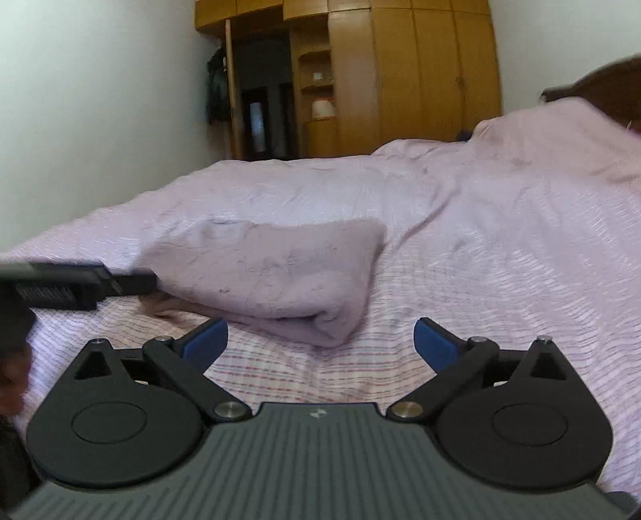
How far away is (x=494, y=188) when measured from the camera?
1.957ft

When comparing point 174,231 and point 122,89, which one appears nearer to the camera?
point 174,231

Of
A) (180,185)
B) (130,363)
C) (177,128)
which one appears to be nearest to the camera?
(130,363)

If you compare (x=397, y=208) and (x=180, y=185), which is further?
(x=180, y=185)

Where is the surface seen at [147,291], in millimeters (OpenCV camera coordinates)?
(-163, 36, 249)

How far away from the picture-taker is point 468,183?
2.173ft

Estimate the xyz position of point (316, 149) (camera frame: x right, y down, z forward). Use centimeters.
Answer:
(-2.8, -113.4, 308.8)

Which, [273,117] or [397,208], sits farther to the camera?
[273,117]

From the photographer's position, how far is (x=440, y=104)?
2525 mm

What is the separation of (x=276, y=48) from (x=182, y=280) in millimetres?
4665

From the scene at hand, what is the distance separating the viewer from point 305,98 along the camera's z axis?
10.439 ft

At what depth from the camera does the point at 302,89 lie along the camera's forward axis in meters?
3.152

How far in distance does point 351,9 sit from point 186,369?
133.22 inches

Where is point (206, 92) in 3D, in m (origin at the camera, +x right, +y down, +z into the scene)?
(-1.334, -1.911, 2.976)

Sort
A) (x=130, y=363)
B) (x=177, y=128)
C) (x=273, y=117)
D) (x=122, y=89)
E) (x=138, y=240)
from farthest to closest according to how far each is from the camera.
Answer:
(x=273, y=117) → (x=177, y=128) → (x=122, y=89) → (x=138, y=240) → (x=130, y=363)

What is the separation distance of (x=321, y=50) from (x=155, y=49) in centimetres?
177.7

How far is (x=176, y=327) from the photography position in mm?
245

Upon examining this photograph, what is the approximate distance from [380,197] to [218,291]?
49.9 cm

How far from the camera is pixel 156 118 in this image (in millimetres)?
2256

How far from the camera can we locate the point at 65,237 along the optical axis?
58.6cm

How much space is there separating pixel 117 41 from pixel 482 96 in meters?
3.469

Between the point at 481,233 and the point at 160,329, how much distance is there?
0.453m

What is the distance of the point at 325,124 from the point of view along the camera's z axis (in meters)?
2.930
